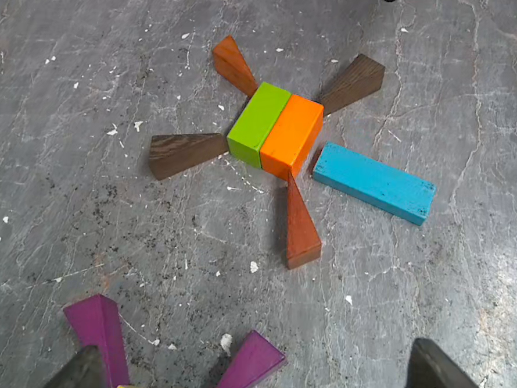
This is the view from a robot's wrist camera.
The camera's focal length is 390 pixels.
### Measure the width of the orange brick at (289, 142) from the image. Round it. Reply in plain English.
The physical width of the orange brick at (289, 142) comes out to 3 centimetres.

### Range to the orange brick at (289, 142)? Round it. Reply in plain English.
The orange brick at (289, 142) sits 31 centimetres from the camera.

